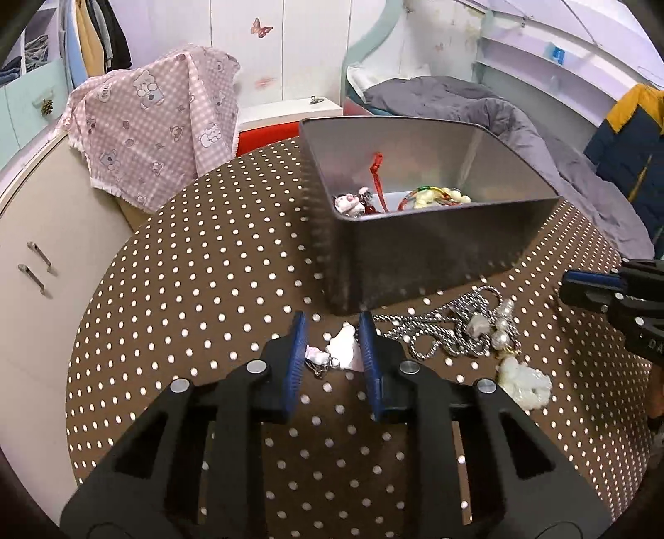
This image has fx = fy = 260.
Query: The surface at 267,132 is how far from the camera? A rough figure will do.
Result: 113 cm
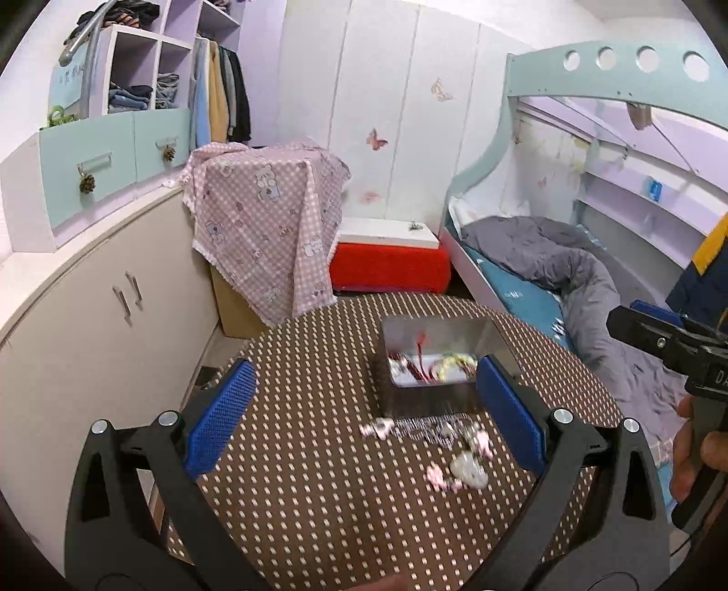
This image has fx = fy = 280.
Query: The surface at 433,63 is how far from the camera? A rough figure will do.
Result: 124 cm
